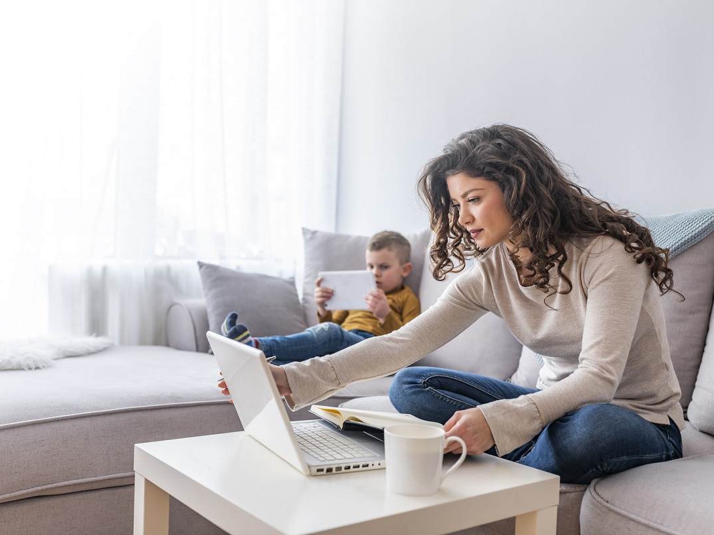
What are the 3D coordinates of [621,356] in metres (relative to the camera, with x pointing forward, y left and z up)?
(1.05, -0.42, -0.14)

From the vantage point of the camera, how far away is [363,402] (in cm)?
165

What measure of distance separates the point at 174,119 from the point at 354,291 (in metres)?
1.02

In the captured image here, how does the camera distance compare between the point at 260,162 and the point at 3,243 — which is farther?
the point at 260,162

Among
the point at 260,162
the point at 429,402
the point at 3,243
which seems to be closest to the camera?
the point at 429,402

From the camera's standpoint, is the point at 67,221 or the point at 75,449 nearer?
the point at 75,449

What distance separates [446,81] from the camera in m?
2.62

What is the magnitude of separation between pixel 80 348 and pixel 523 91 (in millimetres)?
1723

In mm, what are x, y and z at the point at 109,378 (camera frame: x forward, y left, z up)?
(1662, 630, -283)

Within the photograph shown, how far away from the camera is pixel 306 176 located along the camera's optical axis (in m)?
3.01

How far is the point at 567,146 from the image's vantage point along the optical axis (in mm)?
2168

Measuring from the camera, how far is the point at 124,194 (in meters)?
2.44

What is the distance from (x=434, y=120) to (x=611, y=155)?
0.81m

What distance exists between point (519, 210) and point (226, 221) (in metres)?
1.68

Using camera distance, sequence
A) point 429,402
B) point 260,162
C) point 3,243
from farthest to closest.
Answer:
point 260,162 → point 3,243 → point 429,402

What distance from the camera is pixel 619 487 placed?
105 centimetres

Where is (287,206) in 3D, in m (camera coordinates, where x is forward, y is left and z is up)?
(2.93, 0.31, 0.27)

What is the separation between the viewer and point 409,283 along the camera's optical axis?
7.82ft

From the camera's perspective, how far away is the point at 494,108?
7.91 ft

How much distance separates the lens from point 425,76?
2714mm

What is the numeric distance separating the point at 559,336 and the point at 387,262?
1100 millimetres

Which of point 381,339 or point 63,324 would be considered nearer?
point 381,339

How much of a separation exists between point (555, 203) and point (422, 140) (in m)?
1.50
